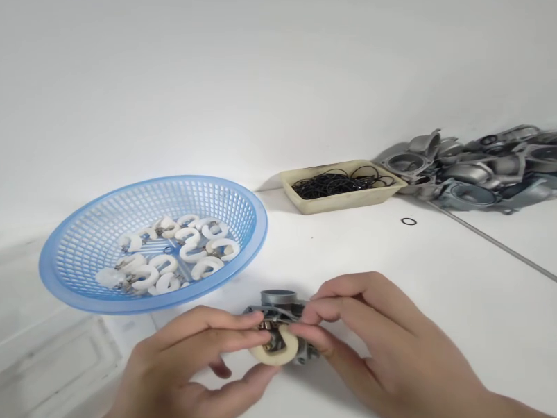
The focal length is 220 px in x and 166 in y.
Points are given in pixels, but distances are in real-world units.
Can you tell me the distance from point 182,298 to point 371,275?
154mm

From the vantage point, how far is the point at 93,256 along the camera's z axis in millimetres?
256

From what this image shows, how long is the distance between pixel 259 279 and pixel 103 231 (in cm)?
26.1

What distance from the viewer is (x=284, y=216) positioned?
1.359 feet

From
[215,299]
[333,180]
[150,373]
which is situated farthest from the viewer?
[333,180]

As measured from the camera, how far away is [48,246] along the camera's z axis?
200 millimetres

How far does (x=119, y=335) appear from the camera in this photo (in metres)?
0.206

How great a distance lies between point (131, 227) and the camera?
33.9cm

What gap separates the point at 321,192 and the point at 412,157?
170 millimetres

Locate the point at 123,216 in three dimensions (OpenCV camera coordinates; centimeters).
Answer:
(-26.1, 1.4, 32.1)

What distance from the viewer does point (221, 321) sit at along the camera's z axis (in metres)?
0.165

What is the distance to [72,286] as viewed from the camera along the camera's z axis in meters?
0.172

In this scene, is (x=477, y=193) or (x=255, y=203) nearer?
(x=255, y=203)

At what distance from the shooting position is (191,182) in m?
0.349

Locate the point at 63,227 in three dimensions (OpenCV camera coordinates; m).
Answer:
(-0.287, 0.032, 0.232)

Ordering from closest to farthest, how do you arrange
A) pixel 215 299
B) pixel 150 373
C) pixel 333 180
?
pixel 150 373 < pixel 215 299 < pixel 333 180

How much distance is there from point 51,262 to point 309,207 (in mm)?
366

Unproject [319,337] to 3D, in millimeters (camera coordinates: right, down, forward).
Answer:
(30, 127, 171)

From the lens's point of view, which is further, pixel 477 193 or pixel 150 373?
pixel 477 193

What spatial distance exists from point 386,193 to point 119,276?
0.450 metres

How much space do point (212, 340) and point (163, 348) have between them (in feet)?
0.115

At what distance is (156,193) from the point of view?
34.7cm
